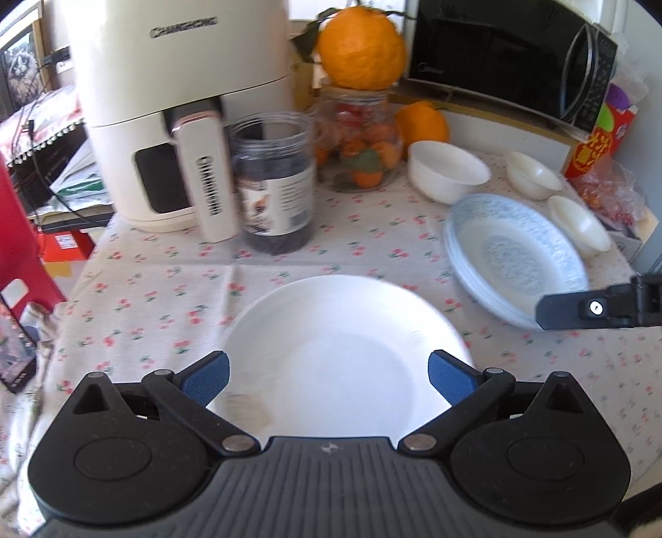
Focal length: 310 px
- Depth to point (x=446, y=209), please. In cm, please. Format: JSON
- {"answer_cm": 35.1}
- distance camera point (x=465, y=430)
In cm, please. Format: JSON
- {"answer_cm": 6.4}
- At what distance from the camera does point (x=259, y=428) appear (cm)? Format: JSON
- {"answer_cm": 17.9}
